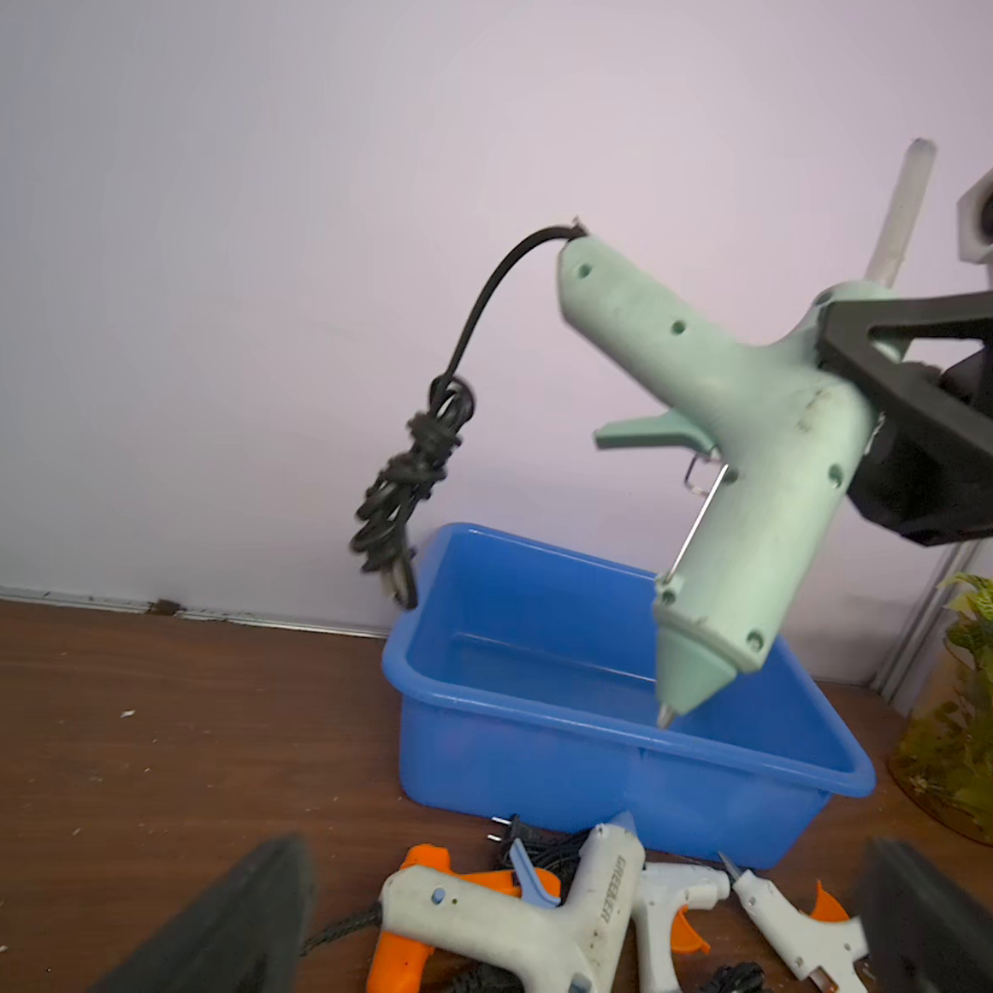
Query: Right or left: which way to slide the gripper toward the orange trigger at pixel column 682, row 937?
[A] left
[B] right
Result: [B] right
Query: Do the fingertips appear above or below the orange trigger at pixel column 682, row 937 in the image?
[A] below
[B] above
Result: [B] above
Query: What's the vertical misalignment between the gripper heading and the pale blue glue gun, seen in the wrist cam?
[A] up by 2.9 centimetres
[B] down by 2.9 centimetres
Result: [A] up by 2.9 centimetres
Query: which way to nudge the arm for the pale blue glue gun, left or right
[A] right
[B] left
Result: [A] right
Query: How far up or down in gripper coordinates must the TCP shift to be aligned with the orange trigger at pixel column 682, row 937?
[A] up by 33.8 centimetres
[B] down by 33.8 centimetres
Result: [B] down by 33.8 centimetres
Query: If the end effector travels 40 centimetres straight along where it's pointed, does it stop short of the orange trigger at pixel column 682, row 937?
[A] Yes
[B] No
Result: [B] No
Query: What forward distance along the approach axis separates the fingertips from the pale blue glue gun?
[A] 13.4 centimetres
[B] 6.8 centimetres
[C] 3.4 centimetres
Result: [A] 13.4 centimetres
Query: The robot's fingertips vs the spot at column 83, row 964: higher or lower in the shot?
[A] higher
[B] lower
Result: [A] higher
